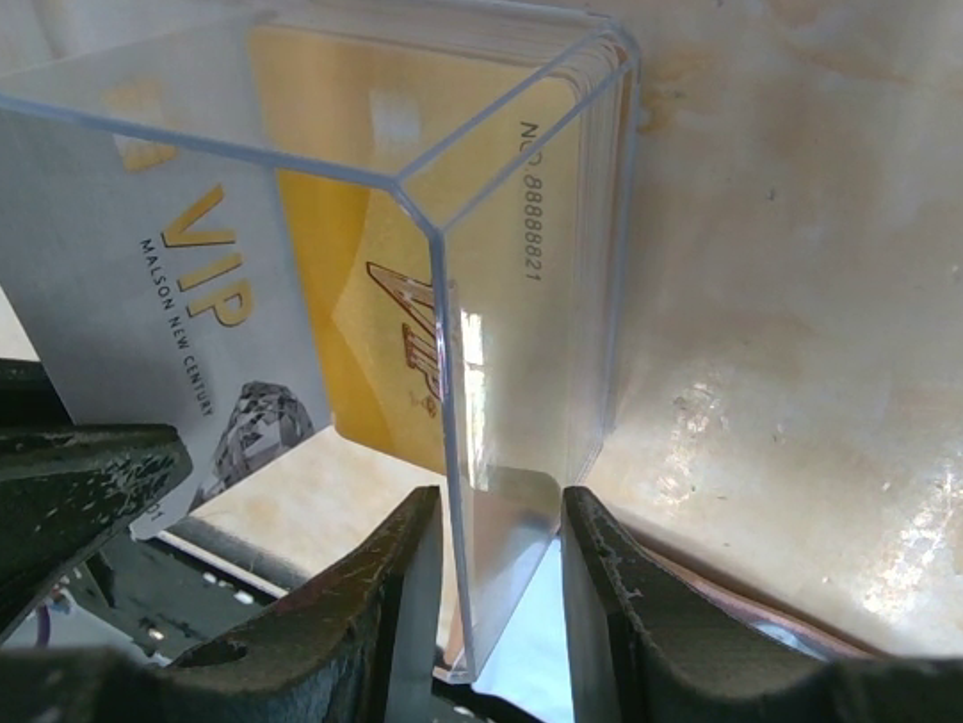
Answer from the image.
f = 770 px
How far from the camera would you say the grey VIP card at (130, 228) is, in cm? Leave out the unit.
11.8
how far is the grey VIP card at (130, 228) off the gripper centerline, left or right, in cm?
5.6 left
